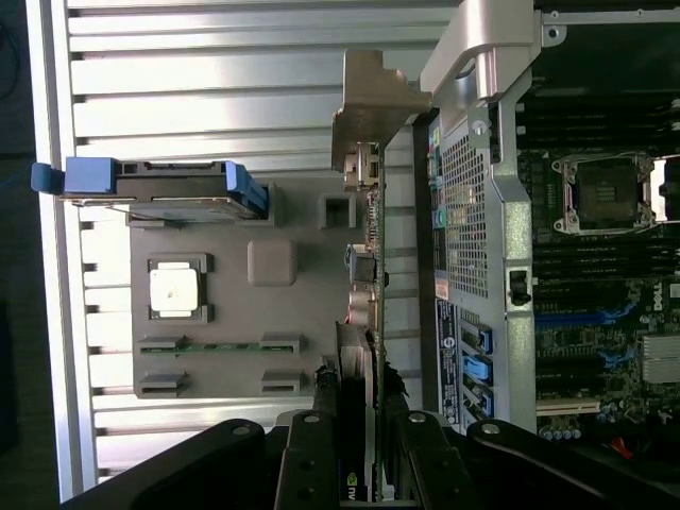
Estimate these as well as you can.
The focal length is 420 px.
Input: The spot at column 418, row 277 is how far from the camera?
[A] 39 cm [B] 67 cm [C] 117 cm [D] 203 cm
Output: [A]
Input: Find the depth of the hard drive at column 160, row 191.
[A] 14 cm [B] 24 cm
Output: [B]
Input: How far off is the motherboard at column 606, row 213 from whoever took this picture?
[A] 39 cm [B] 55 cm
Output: [A]
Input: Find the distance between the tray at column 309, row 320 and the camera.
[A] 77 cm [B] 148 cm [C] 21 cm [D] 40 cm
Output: [D]
